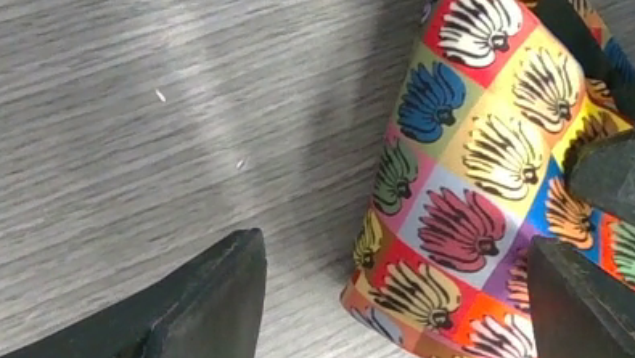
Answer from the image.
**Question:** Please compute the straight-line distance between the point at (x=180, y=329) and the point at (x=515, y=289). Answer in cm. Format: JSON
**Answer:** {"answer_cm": 8.6}

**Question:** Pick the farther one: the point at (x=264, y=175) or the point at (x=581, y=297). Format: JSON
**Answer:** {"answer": "point at (x=264, y=175)"}

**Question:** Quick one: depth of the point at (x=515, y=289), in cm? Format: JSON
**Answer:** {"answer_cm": 15.6}

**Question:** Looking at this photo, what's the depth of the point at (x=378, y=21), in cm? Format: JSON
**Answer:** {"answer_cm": 18.0}

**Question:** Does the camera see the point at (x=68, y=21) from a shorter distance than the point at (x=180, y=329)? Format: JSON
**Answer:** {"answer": false}

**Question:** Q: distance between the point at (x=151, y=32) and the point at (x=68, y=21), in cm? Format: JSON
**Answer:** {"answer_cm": 1.7}

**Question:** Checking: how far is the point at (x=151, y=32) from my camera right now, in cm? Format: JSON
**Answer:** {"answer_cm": 16.2}

